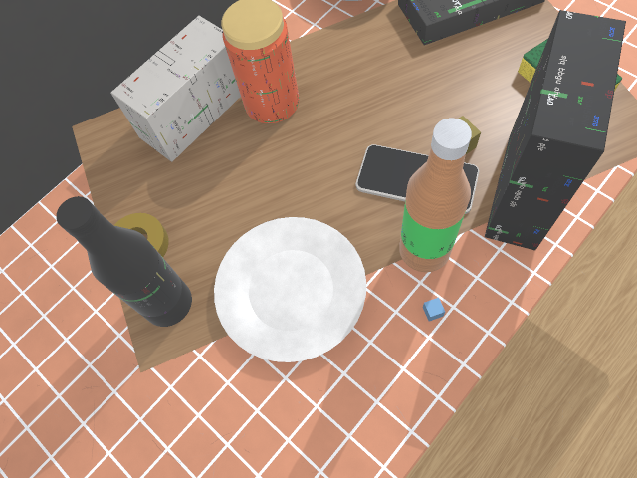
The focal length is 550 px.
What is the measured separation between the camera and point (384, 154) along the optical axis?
2.309 feet

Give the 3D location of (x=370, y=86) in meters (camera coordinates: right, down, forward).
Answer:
(0.072, -0.211, 0.762)

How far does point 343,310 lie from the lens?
618 millimetres

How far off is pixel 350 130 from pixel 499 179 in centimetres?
20.0

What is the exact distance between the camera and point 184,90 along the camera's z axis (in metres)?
0.67

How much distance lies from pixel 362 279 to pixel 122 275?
0.26 meters

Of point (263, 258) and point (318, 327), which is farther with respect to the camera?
point (263, 258)

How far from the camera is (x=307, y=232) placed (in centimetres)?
66.2

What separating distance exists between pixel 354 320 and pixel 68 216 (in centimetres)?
31.3

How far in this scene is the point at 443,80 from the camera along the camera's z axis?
2.481 feet

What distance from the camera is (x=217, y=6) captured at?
1.18 metres

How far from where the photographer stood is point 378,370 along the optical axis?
599 mm

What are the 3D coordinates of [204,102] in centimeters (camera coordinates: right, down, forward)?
(-14.9, -17.9, 71.6)

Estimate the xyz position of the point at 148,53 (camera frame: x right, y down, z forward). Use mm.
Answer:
(-344, -376, 1109)

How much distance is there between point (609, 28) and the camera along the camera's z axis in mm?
509

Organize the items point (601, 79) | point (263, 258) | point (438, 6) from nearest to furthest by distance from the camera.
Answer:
point (601, 79)
point (263, 258)
point (438, 6)

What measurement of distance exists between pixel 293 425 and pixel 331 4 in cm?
60.8

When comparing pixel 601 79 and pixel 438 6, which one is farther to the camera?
pixel 438 6

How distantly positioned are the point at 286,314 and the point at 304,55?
0.39 m

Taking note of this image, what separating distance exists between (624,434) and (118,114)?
45.55 inches

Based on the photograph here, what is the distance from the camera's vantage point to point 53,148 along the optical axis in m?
1.06

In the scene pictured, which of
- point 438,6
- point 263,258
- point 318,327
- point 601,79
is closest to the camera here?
point 601,79
